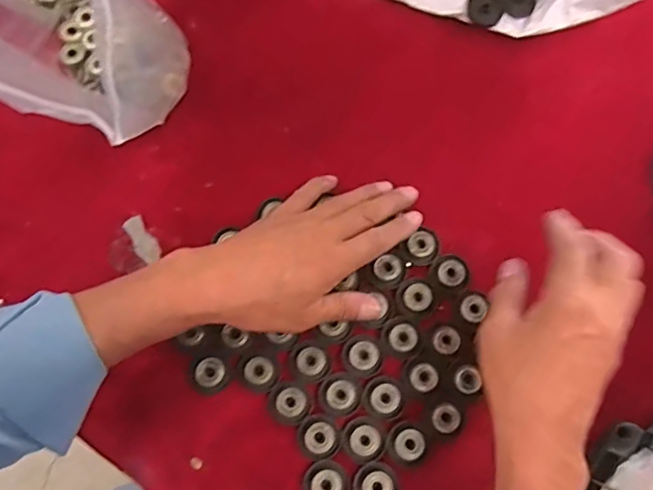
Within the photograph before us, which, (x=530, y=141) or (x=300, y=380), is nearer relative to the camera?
(x=300, y=380)

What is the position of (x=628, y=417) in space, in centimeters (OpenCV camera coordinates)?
(23.8, 13.6, 40.4)

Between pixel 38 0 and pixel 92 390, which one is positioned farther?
pixel 38 0

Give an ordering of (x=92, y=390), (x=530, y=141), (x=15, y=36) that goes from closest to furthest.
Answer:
(x=92, y=390), (x=15, y=36), (x=530, y=141)

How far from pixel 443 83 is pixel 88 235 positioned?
0.328m

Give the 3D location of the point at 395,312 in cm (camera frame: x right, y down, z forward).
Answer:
(5.5, 5.4, 42.3)

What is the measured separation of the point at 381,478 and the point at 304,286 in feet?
0.503

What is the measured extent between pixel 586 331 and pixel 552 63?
284 mm

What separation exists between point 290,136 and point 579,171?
253 mm

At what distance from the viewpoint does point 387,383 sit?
0.406m

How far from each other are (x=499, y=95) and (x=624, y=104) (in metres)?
0.110

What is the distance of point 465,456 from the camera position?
38.9cm

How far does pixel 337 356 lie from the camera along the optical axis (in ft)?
1.364

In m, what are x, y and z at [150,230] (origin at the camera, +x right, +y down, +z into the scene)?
(-0.144, -0.011, 0.452)

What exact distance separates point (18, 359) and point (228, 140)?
0.233 meters

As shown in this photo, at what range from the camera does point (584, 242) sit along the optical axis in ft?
1.091

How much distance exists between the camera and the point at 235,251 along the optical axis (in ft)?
1.205

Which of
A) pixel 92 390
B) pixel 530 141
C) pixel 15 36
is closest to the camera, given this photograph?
pixel 92 390

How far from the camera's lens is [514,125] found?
0.466m

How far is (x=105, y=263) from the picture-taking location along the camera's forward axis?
1.467ft

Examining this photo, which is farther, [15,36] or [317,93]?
[317,93]

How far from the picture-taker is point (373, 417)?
40.0 centimetres

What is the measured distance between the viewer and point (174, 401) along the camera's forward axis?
41.2cm
